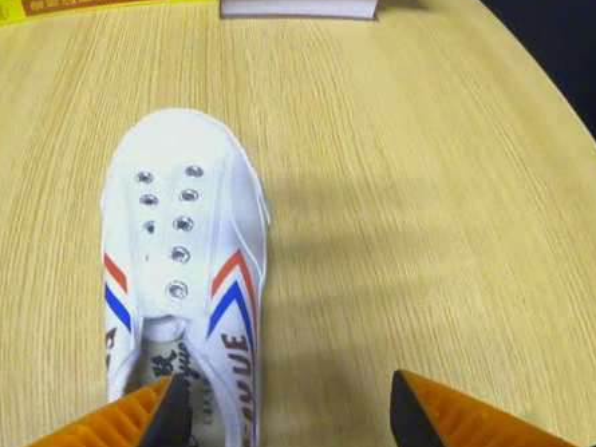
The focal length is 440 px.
Operator: Quick sanity check: the white shoe at pixel (182, 242) more than 12 centimeters out from the camera?
1. No
2. Yes
Robot: 2
Operator: What depth does the camera see the point at (401, 426) at?
1. 27.6 centimeters
2. 12.7 centimeters
3. 60.0 centimeters
4. 5.8 centimeters
Robot: 2
Operator: Along the viewing direction, how far away is the point at (421, 238)?
1. 26.5 centimeters
2. 50.0 centimeters
Robot: 1
